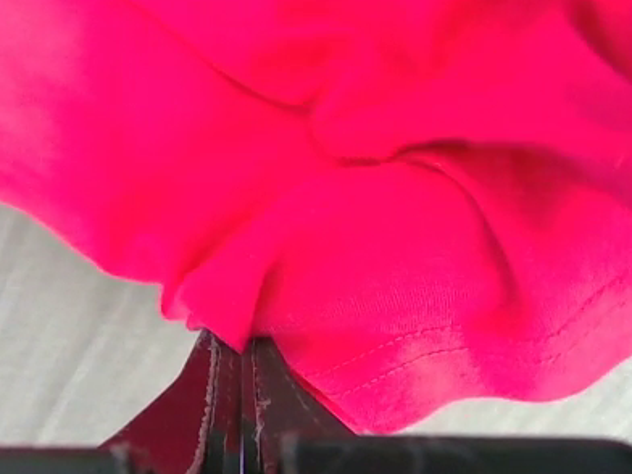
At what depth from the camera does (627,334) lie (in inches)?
6.58

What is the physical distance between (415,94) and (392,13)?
2.4 centimetres

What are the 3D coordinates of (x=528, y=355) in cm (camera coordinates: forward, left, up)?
(16.2, -5.2, -3.0)

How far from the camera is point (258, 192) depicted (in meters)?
0.200

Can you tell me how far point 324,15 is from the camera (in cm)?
19.2

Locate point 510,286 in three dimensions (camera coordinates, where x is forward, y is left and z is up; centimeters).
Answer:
(16.0, -4.7, -1.2)

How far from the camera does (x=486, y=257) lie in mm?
160

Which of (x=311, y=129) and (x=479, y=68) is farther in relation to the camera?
(x=311, y=129)

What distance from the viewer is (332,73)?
0.195 meters

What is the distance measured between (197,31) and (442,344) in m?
0.120

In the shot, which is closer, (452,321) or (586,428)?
(452,321)

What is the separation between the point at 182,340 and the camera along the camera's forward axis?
0.232 metres

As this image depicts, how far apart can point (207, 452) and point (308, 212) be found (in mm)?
90

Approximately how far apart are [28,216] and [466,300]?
15.5 cm

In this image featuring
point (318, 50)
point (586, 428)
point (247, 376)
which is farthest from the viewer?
point (586, 428)

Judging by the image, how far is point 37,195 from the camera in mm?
210

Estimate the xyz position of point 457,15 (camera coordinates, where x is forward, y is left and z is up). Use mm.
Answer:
(182, -39, 61)

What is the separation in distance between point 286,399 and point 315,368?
0.063 m

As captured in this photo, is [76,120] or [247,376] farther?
[76,120]

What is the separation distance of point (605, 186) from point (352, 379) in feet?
0.255

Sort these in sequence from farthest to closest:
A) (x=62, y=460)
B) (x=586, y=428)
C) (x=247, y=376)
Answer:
1. (x=586, y=428)
2. (x=247, y=376)
3. (x=62, y=460)

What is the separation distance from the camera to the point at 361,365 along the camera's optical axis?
6.36 inches

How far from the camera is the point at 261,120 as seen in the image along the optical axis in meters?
0.205
